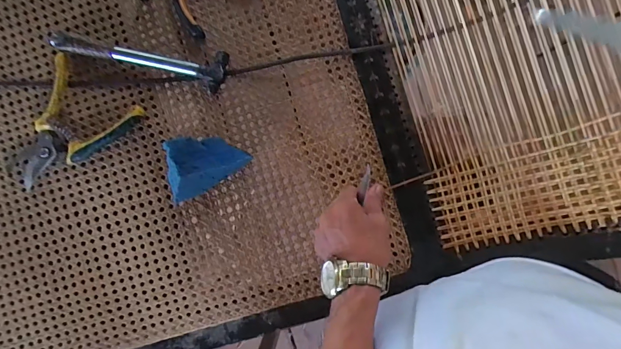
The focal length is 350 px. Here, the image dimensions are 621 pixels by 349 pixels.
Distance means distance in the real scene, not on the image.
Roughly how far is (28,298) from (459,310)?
55.5 centimetres

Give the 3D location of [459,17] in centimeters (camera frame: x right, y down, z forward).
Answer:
(19.4, -20.4, 45.9)

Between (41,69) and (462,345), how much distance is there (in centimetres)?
61.0

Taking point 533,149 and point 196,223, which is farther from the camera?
point 196,223

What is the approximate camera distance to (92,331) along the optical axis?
47.9cm

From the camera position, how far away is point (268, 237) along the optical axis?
48.1 cm

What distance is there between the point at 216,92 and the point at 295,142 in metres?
0.13

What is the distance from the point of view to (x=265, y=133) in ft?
1.61

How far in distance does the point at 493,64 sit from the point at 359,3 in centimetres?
19.7

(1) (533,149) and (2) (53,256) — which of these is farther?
(2) (53,256)

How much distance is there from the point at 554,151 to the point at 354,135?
0.789ft

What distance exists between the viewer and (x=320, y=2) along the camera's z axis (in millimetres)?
495

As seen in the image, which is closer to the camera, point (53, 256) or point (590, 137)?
point (590, 137)

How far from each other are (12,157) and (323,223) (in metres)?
0.44

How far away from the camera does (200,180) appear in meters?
0.44

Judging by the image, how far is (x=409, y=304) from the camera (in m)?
0.39

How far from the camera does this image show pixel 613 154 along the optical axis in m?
0.39

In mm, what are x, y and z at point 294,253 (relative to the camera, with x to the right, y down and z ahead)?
(-21, 108, 481)

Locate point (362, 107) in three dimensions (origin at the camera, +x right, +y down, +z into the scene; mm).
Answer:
(72, -93, 488)

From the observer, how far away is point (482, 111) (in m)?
0.46

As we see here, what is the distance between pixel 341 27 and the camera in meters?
0.49
